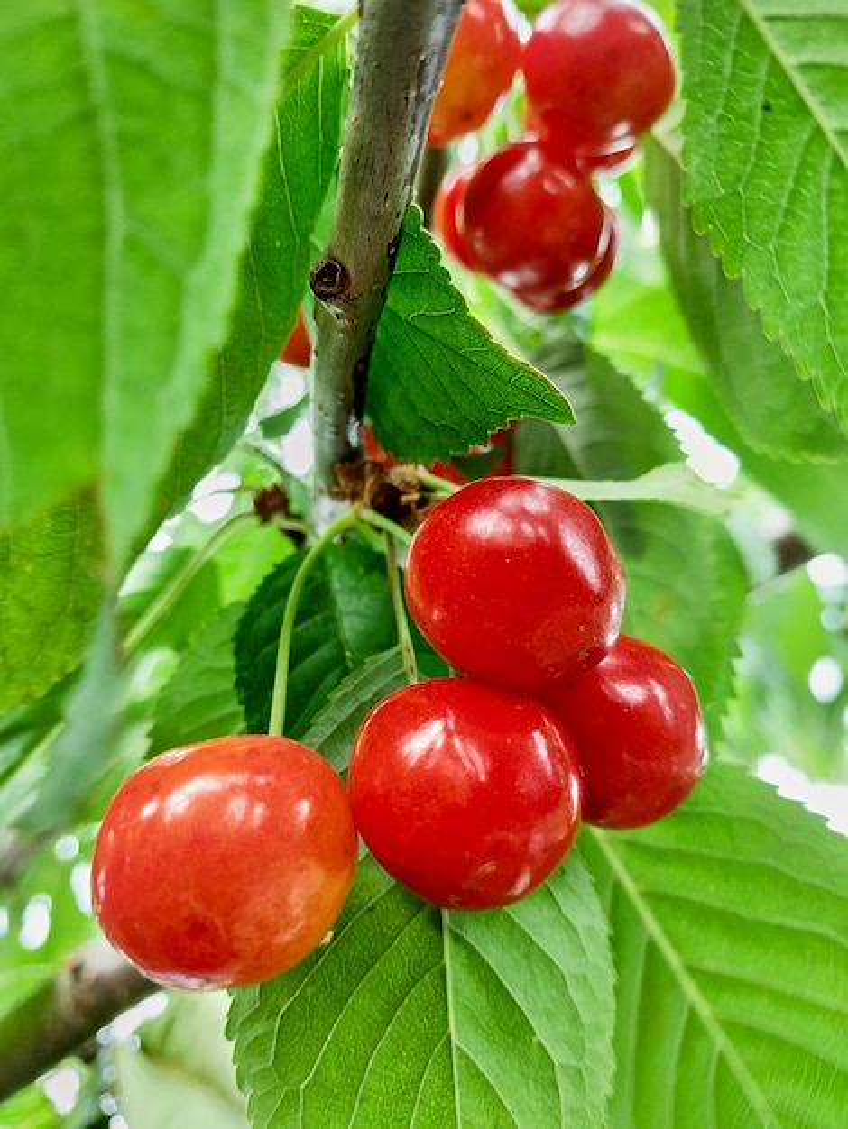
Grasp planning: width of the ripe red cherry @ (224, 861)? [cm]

roughly 2.3 cm

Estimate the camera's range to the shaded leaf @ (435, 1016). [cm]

roughly 16.6 cm

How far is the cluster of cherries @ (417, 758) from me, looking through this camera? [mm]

roughly 144 mm

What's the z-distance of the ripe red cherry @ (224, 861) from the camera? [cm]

roughly 13.8 cm

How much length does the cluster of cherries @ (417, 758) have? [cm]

roughly 5.2 cm

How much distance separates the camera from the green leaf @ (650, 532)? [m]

roughly 0.218 m

